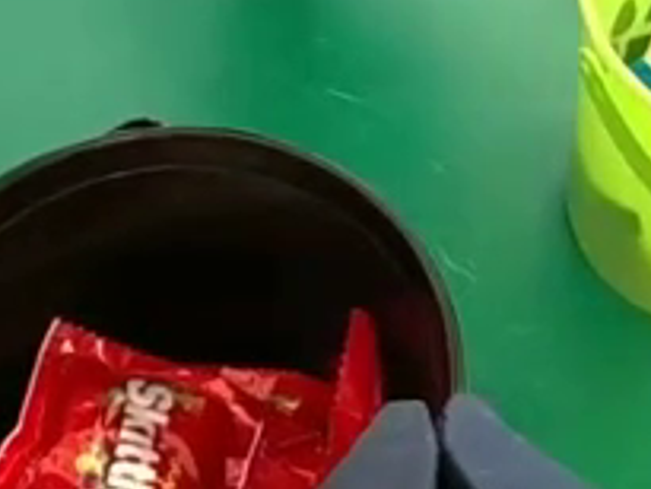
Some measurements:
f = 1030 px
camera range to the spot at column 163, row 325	347 millimeters
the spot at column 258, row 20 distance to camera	476 millimeters
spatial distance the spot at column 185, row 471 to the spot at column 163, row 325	64 millimeters
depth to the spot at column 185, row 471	298 millimeters
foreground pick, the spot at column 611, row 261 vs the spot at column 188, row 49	The spot at column 611, row 261
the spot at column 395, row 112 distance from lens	445 millimeters
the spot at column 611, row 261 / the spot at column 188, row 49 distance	211 millimeters
